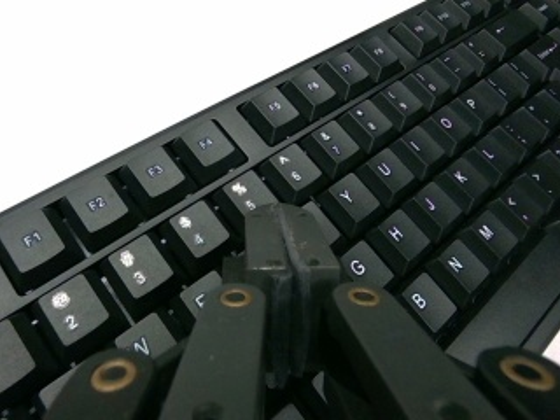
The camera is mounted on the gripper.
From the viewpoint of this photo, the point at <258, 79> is 0.167 meters away.
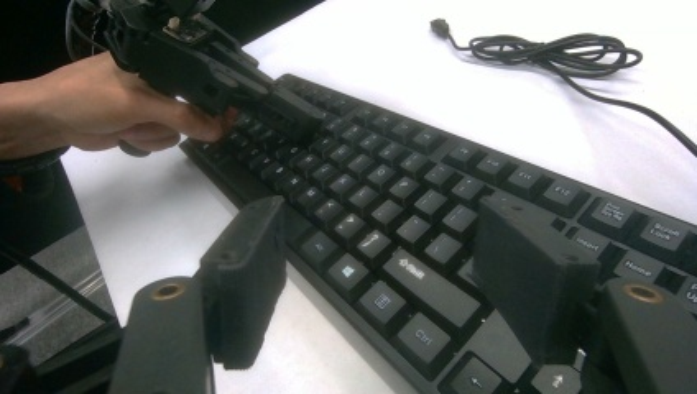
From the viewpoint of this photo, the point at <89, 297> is 1.128 meters away.
